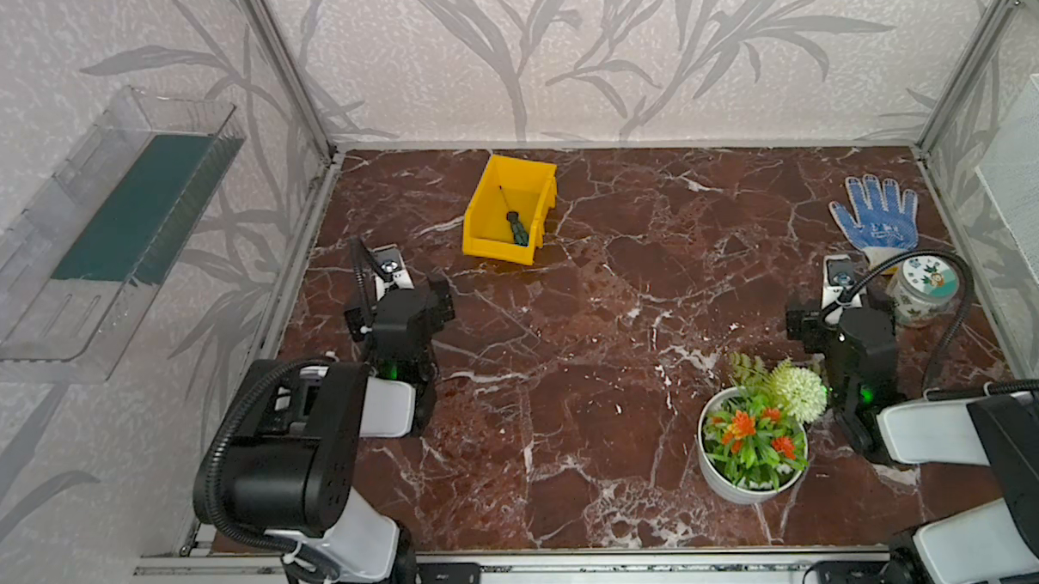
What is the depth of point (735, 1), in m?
1.046
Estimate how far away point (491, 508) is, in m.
0.822
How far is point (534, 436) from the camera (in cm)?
87.9
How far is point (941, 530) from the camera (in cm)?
61.8
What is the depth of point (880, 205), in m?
1.141
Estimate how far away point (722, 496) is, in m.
0.808
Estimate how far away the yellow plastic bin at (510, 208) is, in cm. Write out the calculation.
Real span ≈ 18.4 cm
Opposite edges: (500, 259), (519, 158)
Apparent span = sqrt((519 - 500)^2 + (259 - 158)^2) = 103 px
Focal length ≈ 630 px
Depth = focal length * real span / apparent span = 630 * 18.4 / 103 = 112.5 cm
